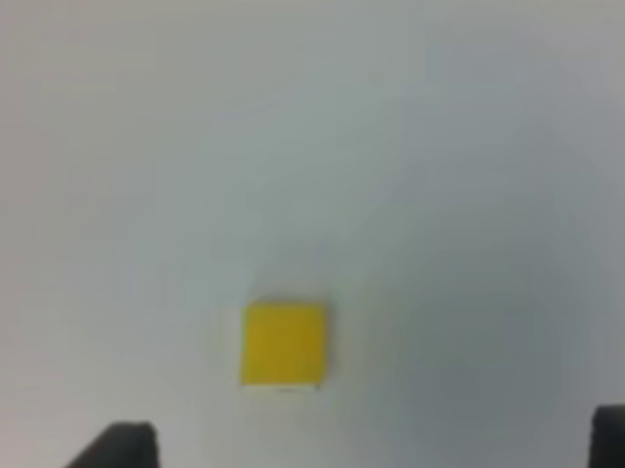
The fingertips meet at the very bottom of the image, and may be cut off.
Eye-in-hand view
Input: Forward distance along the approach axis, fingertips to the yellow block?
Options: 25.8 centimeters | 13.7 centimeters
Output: 25.8 centimeters
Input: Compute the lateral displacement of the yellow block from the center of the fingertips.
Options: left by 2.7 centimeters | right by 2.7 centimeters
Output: left by 2.7 centimeters
